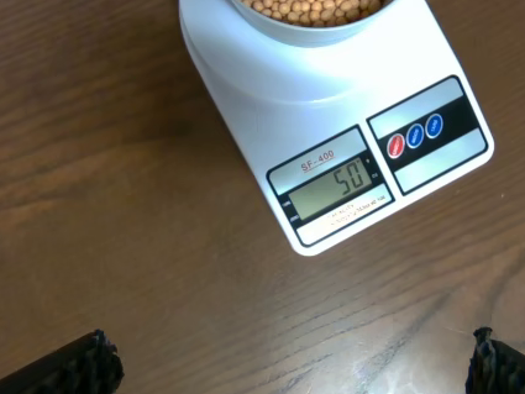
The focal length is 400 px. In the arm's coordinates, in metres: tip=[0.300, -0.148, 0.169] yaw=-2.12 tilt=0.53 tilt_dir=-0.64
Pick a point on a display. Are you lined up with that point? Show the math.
Display: pixel (347, 178)
Where the gripper would land: (281, 288)
Offset right in the image ≈ 0.041 m
Offset up in the image ≈ 0.072 m
Image right, in the arm's axes = (cos(yaw), sin(yaw)) = (cos(-2.12), sin(-2.12)) = (-0.522, -0.853)
Image up, in the arm's axes = (-sin(yaw), cos(yaw)) = (0.853, -0.522)
Move = offset right · image right + offset up · image up = 0.041 · (-0.522, -0.853) + 0.072 · (0.853, -0.522) = (0.040, -0.073) m
New position = tip + move = (0.300, -0.148) + (0.040, -0.073) = (0.340, -0.221) m
Distance to move = √(0.040² + (-0.073)²) = 0.083 m
Lined up (within 0.02 m)? 0.083 ≥ 0.02, so no
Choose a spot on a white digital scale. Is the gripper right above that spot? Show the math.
White digital scale: pixel (350, 109)
Where the gripper would land: (281, 288)
Offset right in the image ≈ 0.042 m
Offset up in the image ≈ 0.115 m
Image right, in the arm's axes = (cos(yaw), sin(yaw)) = (cos(-2.12), sin(-2.12)) = (-0.522, -0.853)
Image up, in the arm's axes = (-sin(yaw), cos(yaw)) = (0.853, -0.522)
Move = offset right · image right + offset up · image up = 0.042 · (-0.522, -0.853) + 0.115 · (0.853, -0.522) = (0.076, -0.096) m
New position = tip + move = (0.300, -0.148) + (0.076, -0.096) = (0.376, -0.244) m
Distance to move = √(0.076² + (-0.096)²) = 0.122 m
Lined up (within 0.02 m)? 0.122 ≥ 0.02, so no
